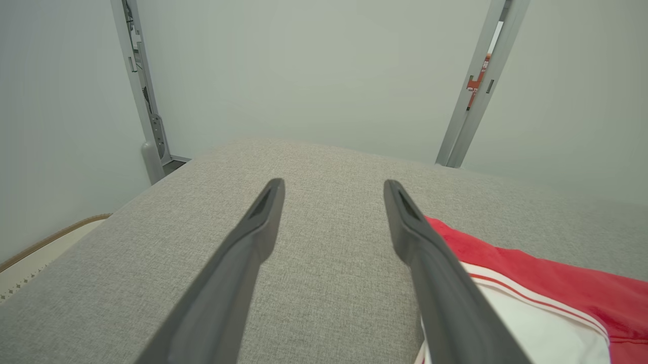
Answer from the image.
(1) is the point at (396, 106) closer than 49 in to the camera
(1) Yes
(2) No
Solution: 1
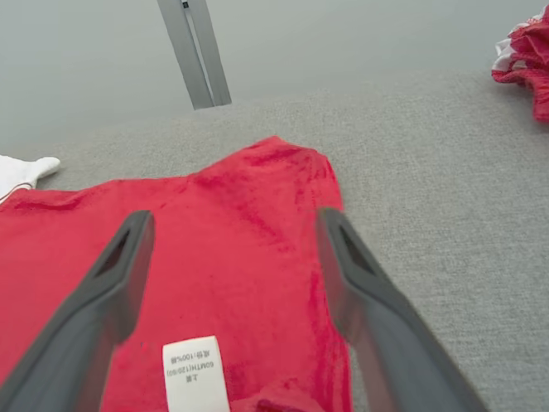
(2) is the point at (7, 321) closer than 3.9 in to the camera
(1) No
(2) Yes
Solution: 1
